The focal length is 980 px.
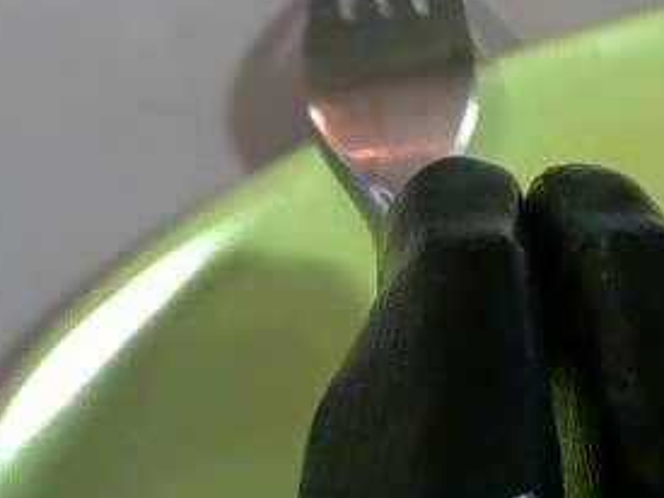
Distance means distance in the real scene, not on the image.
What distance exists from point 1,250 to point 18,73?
35mm

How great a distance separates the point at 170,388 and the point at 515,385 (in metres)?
0.070

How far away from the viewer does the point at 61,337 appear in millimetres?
130

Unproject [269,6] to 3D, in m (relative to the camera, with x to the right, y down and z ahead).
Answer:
(-0.011, -0.043, 0.171)

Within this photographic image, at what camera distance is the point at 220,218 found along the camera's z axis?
13.4 centimetres

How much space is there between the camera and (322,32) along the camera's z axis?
150 mm

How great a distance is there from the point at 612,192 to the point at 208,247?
5.9 cm

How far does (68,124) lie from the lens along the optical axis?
163 mm

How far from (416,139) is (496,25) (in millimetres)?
40

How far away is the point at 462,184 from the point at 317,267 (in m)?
0.041

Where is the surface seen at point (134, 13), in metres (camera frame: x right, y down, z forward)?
(-0.035, -0.042, 0.174)

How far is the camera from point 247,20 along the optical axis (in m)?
0.170

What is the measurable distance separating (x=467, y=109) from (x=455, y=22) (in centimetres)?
1.8

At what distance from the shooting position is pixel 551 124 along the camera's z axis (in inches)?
5.33

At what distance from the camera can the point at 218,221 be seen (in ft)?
0.441

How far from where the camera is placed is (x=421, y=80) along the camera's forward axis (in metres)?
0.138

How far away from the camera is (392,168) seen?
0.435ft

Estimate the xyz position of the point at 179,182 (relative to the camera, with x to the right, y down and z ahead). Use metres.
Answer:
(-0.023, -0.011, 0.154)
